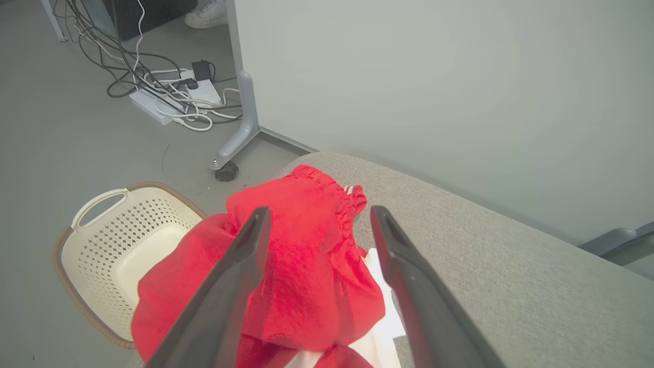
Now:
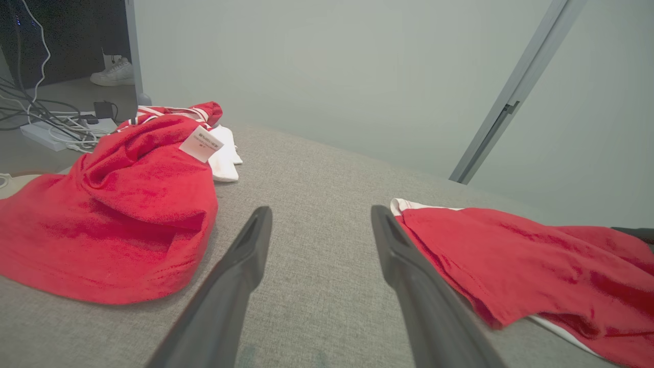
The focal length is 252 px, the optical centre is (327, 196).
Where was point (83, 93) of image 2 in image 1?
[180, 41]
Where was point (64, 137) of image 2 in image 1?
[169, 109]
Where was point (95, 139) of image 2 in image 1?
[197, 110]
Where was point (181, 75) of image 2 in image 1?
[286, 55]
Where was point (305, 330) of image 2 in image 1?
out of view
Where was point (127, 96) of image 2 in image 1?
[221, 43]
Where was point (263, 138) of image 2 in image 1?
[417, 239]
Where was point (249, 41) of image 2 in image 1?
[384, 12]
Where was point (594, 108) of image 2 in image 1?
out of view
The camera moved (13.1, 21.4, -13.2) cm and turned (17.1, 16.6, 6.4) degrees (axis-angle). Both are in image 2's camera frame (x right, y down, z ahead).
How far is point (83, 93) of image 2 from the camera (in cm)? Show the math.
In image 1: (180, 41)
Lens distortion: too large to triangulate
Depth by eye ~ 119.4 cm
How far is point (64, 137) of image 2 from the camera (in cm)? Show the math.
In image 1: (169, 109)
Lens distortion: too large to triangulate
Depth by eye ~ 83.7 cm
